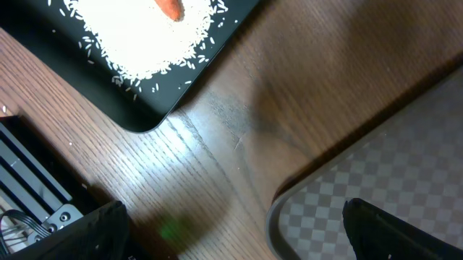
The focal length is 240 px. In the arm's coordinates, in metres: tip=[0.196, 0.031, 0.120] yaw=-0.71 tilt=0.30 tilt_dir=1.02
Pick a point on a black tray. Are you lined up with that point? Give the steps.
Black tray: at (47, 32)
Where the gripper would land: (239, 144)
Gap right in the image: about -0.181 m
Gap up in the image: about 0.104 m
Image right, in the arm's axes = (cos(yaw), sin(yaw)) = (cos(-0.71), sin(-0.71)) = (0.758, -0.652)
Image up, in the arm's axes = (-sin(yaw), cos(yaw)) = (0.652, 0.758)
Move = gap right * image right + gap up * image up = -0.181 * (0.758, -0.652) + 0.104 * (0.652, 0.758) = (-0.069, 0.197) m
New position = tip + move = (0.196, 0.031) + (-0.069, 0.197) = (0.127, 0.228) m
Length of the move = sqrt((-0.069)^2 + 0.197^2) = 0.209 m
Lined up (within 0.02 m)? 0.209 >= 0.02, so no
